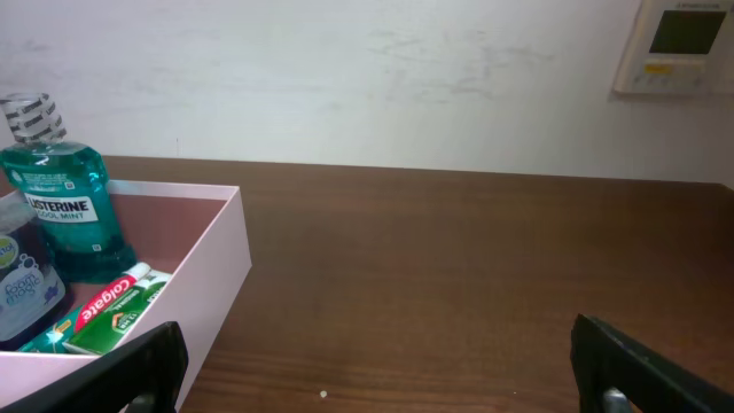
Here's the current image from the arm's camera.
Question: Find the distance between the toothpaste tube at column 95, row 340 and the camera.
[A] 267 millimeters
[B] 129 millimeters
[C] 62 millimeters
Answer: [A] 267 millimeters

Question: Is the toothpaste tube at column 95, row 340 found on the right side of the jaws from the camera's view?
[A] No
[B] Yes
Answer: [A] No

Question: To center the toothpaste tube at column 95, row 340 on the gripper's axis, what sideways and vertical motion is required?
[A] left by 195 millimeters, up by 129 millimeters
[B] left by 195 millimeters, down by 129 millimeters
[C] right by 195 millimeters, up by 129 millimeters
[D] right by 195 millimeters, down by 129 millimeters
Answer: [B] left by 195 millimeters, down by 129 millimeters

